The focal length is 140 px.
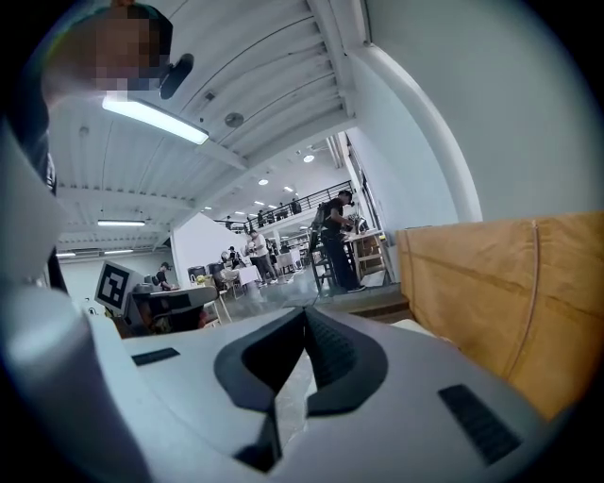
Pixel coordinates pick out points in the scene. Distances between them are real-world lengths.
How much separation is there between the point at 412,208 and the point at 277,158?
215.2 cm

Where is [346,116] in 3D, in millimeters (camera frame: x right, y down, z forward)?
(668, -1800, 1653)

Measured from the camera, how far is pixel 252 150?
219.3 centimetres

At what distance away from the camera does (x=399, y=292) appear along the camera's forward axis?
161.2 cm

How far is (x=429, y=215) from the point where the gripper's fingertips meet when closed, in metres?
1.204

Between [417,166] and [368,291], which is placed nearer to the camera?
[417,166]

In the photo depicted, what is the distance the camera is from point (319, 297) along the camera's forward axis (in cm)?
220.1

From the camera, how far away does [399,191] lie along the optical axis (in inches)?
51.01

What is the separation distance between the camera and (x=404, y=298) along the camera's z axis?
1.436m

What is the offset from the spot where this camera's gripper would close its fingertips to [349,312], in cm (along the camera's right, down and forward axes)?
(60.4, 87.1, 148.3)

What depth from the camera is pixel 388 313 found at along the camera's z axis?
142.0 centimetres

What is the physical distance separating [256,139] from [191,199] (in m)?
2.457

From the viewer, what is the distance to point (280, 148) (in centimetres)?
208.0

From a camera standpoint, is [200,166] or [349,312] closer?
[349,312]

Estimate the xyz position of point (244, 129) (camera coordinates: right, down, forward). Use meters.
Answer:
(-0.828, -1.594, 1.692)

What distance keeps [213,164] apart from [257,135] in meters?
1.021

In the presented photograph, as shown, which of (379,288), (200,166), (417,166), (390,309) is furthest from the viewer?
(200,166)

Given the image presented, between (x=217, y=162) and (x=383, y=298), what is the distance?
11.377ft

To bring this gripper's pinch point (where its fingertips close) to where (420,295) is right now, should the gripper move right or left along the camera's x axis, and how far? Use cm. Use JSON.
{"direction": "right", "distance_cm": 115.7}

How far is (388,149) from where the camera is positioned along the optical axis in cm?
114.7

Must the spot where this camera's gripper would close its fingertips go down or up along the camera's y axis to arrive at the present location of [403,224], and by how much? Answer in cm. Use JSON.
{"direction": "up", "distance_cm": 21.4}

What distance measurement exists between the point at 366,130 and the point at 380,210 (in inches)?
60.33

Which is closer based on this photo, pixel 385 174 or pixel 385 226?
pixel 385 174

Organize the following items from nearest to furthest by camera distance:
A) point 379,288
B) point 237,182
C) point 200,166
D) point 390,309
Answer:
1. point 390,309
2. point 379,288
3. point 200,166
4. point 237,182

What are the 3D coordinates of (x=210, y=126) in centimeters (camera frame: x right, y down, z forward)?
(-122.0, -150.6, 141.6)

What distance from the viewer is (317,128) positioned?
1834mm

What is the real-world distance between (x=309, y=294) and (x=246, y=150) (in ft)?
9.250
